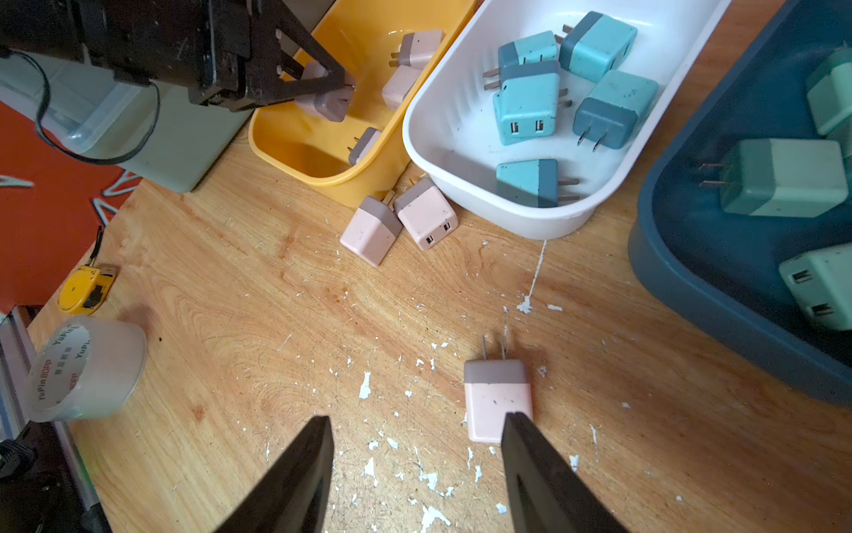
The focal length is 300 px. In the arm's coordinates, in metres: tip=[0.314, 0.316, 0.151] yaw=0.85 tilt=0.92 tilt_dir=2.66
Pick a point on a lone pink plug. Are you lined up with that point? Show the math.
Lone pink plug: at (495, 396)
Where the gripper would land, going straight down: (469, 415)
Offset right in the image: about 0.017 m
Offset up in the image: about 0.011 m
Image right, in the arm's axes = (cos(yaw), sin(yaw)) = (cos(0.85), sin(0.85)) = (0.660, 0.751)
Image up, in the arm's axes = (-sin(yaw), cos(yaw)) = (-0.751, 0.660)
Move = offset right * image right + offset up * image up = 0.017 * (0.660, 0.751) + 0.011 * (-0.751, 0.660) = (0.003, 0.020) m
Goal = tip + move = (0.314, 0.316) + (0.003, 0.020) = (0.317, 0.336) m
Distance to move = sqrt(0.003^2 + 0.020^2) = 0.02022 m
Lined up (within 0.02 m)? 0.02022 >= 0.02, so no
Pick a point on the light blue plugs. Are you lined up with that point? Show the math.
Light blue plugs: at (524, 103)
Where the gripper would land, going straight down: (469, 415)
Offset right in the image: about 0.059 m
Offset up in the image: about 0.198 m
Image right, in the arm's axes = (cos(yaw), sin(yaw)) = (cos(0.85), sin(0.85)) = (0.660, 0.751)
Image up, in the arm's axes = (-sin(yaw), cos(yaw)) = (-0.751, 0.660)
Move = offset right * image right + offset up * image up = 0.059 * (0.660, 0.751) + 0.198 * (-0.751, 0.660) = (-0.110, 0.175) m
Goal = tip + move = (0.314, 0.316) + (-0.110, 0.175) = (0.204, 0.491) m
Distance to move = sqrt((-0.110)^2 + 0.175^2) = 0.207 m
Lined up (within 0.02 m)? 0.207 >= 0.02, so no
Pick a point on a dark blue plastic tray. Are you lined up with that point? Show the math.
Dark blue plastic tray: at (691, 296)
Where the gripper would land, going straight down: (469, 415)
Offset right in the image: about 0.122 m
Offset up in the image: about 0.055 m
Image right, in the arm's axes = (cos(yaw), sin(yaw)) = (cos(0.85), sin(0.85)) = (0.660, 0.751)
Image up, in the arm's axes = (-sin(yaw), cos(yaw)) = (-0.751, 0.660)
Move = offset right * image right + offset up * image up = 0.122 * (0.660, 0.751) + 0.055 * (-0.751, 0.660) = (0.039, 0.128) m
Goal = tip + move = (0.314, 0.316) + (0.039, 0.128) = (0.353, 0.444) m
Distance to move = sqrt(0.039^2 + 0.128^2) = 0.134 m
Lined up (within 0.02 m)? 0.134 >= 0.02, so no
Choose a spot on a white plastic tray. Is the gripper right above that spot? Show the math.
White plastic tray: at (460, 152)
Where the gripper would land, going straight down: (469, 415)
Offset right in the image: about 0.002 m
Offset up in the image: about 0.214 m
Image right, in the arm's axes = (cos(yaw), sin(yaw)) = (cos(0.85), sin(0.85)) = (0.660, 0.751)
Image up, in the arm's axes = (-sin(yaw), cos(yaw)) = (-0.751, 0.660)
Move = offset right * image right + offset up * image up = 0.002 * (0.660, 0.751) + 0.214 * (-0.751, 0.660) = (-0.159, 0.143) m
Goal = tip + move = (0.314, 0.316) + (-0.159, 0.143) = (0.155, 0.459) m
Distance to move = sqrt((-0.159)^2 + 0.143^2) = 0.214 m
Lined up (within 0.02 m)? 0.214 >= 0.02, so no
